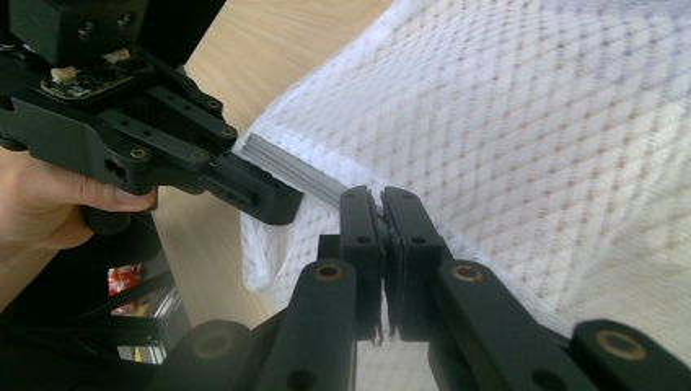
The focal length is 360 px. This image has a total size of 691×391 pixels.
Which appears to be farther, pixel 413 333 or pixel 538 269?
pixel 538 269

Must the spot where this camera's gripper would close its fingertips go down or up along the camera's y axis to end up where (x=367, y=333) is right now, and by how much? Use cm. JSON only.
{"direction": "down", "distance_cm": 2.4}

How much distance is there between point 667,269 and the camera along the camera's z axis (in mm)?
105

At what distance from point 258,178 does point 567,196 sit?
4.52 inches

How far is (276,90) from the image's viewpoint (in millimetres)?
275

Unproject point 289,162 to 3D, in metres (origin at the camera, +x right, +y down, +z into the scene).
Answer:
(-0.022, -0.013, 0.142)

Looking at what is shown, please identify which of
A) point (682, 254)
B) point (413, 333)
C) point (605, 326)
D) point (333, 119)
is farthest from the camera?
point (333, 119)

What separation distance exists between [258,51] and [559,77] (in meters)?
0.252

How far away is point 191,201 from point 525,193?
0.862 ft

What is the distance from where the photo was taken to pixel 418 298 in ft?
0.255

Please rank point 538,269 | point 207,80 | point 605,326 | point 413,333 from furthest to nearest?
point 207,80
point 538,269
point 413,333
point 605,326

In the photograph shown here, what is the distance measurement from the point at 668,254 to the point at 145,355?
5.884 feet

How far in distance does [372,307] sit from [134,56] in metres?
0.156

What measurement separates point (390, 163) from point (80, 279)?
5.545 ft

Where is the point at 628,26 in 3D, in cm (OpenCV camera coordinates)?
(10.0, -5.9, 12.4)

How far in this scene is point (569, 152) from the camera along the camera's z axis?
12.4 centimetres

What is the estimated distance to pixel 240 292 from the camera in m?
0.231

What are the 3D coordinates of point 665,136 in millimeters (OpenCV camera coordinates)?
(101, -19, 110)

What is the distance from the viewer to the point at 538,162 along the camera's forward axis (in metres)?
0.128

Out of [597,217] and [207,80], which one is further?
[207,80]

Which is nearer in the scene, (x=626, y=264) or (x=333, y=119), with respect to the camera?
(x=626, y=264)

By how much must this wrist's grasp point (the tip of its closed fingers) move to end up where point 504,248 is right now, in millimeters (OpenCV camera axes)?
(50, 13, 18)

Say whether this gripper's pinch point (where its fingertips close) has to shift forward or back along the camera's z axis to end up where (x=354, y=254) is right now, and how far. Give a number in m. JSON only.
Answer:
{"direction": "back", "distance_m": 0.037}

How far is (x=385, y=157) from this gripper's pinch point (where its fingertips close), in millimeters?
39

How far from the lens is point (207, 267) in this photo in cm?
26.1

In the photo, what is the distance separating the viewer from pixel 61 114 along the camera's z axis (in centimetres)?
12.3

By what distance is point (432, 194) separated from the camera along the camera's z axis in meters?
0.140
